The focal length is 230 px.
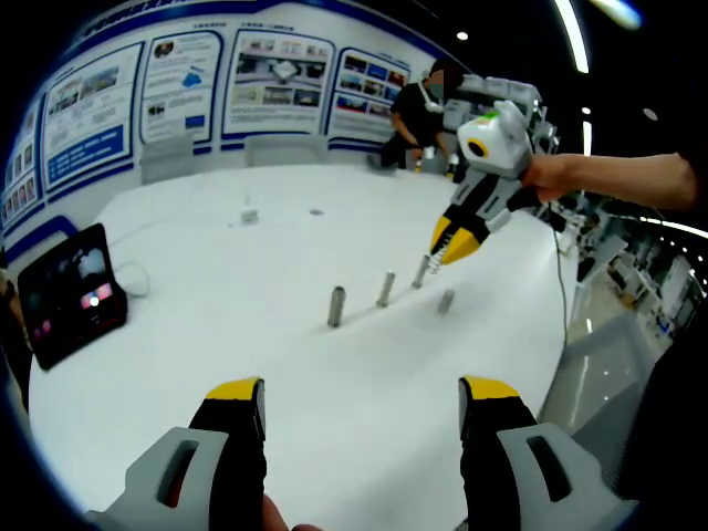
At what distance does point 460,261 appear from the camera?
1.600 feet

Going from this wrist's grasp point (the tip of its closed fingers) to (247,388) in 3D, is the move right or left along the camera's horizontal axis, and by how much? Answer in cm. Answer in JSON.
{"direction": "left", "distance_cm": 5.2}

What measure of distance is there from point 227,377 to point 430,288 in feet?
1.08

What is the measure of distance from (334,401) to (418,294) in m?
0.22

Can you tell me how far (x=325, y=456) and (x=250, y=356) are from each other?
13.0 centimetres

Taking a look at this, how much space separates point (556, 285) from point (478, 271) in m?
0.32

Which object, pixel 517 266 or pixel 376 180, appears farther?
pixel 376 180

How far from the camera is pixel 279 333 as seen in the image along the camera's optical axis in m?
0.26

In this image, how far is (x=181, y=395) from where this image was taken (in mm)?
161

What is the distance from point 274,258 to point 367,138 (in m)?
2.46

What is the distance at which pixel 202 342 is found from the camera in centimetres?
22.0

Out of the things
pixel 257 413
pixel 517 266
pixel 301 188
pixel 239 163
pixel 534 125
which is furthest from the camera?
pixel 534 125

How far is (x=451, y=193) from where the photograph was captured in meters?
1.12

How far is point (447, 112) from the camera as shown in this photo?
2237mm

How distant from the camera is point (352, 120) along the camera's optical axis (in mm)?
2092

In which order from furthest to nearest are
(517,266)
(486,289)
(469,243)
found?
1. (517,266)
2. (486,289)
3. (469,243)

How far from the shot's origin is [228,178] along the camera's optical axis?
72.3 cm

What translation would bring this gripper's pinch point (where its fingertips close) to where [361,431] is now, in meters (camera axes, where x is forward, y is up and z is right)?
(0.065, -0.090, 0.000)

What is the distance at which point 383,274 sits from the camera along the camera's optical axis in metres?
0.39

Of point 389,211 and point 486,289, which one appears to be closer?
point 486,289

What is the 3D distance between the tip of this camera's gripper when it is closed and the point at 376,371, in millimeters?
136

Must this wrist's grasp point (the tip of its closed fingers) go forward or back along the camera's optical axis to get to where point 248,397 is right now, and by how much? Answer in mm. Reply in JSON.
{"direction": "back", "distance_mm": 37}

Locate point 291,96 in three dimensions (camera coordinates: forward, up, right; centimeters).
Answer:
(161.9, 156.3, -59.3)

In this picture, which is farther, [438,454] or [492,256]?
[492,256]

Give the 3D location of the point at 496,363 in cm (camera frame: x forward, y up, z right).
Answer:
(26.6, -12.7, 19.1)

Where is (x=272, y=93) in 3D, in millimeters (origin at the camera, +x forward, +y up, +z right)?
(1505, 1538, -735)

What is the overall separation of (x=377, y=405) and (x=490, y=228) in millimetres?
218
